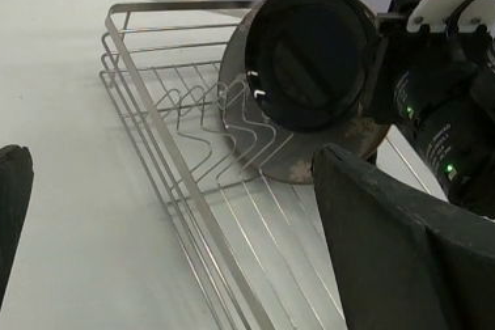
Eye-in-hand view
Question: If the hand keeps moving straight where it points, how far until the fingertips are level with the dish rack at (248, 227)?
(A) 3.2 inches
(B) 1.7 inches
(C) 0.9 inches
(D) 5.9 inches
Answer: (D)

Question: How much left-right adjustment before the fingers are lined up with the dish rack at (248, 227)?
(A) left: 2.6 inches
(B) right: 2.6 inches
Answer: (B)

